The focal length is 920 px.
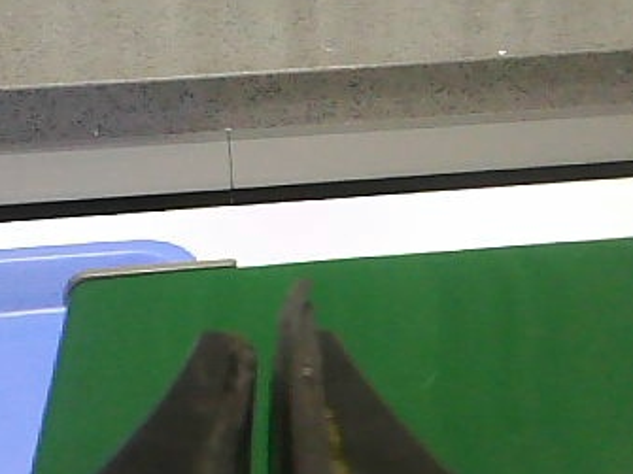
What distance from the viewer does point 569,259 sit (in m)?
0.435

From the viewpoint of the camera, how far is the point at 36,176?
60.4 cm

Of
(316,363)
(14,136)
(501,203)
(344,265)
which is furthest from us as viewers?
(501,203)

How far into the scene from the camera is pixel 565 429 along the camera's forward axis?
0.343 meters

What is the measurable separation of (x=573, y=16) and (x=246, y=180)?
0.259 metres

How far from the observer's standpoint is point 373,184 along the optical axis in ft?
2.099

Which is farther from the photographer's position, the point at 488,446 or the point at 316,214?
the point at 316,214

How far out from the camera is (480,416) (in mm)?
349

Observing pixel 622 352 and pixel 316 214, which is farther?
pixel 316 214

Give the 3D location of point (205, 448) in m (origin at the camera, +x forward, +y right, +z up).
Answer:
(0.079, -0.009, -0.018)

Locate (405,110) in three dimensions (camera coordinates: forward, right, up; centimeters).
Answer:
(60.4, 5.8, 8.3)

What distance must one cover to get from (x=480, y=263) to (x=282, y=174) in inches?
8.75

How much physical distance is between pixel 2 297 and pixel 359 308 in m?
0.222

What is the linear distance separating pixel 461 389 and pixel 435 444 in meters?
0.035

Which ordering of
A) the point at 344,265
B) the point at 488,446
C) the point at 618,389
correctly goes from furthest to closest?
the point at 344,265 > the point at 618,389 > the point at 488,446

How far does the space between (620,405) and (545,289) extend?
7.4 cm

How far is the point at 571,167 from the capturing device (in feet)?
2.118

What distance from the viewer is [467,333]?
391 mm

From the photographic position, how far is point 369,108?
0.601 meters

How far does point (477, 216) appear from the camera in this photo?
1.999 ft

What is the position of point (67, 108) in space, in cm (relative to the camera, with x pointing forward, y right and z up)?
(57.6, -15.8, 8.1)

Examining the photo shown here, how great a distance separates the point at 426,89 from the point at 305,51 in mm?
83
